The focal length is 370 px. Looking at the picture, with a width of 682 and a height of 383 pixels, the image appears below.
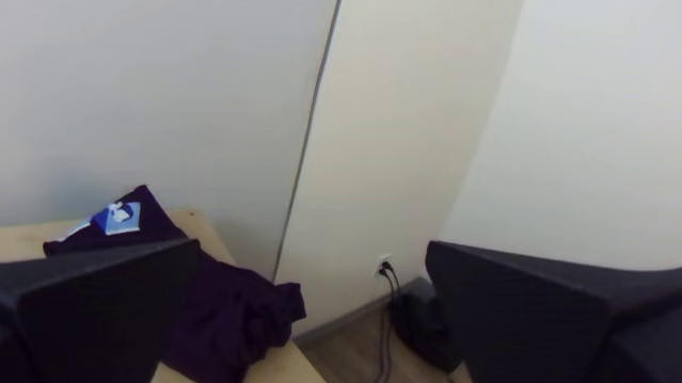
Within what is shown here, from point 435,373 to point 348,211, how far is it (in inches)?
38.92

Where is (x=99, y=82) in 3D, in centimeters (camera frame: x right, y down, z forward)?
(-37.6, -16.3, 46.4)

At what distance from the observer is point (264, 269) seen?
96.6 centimetres

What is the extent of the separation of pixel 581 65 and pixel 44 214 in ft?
5.42

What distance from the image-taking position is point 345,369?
4.700 ft

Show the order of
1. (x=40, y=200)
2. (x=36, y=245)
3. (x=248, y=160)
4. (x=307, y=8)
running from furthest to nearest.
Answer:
(x=248, y=160) > (x=307, y=8) > (x=40, y=200) > (x=36, y=245)

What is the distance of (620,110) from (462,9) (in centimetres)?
73.0

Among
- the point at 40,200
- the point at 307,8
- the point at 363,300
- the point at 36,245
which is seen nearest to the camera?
the point at 36,245

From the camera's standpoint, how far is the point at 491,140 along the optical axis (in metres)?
1.43

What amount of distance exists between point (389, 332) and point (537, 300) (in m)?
1.76

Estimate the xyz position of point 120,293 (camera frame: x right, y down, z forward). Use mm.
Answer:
(-44, 22, 63)

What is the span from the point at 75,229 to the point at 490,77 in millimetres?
1381

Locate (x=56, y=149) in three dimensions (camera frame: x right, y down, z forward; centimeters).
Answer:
(-46.1, -5.7, 46.1)

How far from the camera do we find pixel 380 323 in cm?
172.4

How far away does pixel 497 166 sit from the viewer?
144.2 centimetres

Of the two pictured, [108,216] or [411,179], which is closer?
[108,216]

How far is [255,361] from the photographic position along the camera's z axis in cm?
33.3

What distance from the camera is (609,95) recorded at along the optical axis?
1.06 meters

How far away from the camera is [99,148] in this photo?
0.52 m

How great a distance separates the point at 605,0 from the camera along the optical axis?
3.188ft

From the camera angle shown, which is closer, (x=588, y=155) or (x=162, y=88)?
(x=162, y=88)

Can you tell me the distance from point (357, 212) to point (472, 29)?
0.70 m

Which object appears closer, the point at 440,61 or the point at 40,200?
the point at 40,200
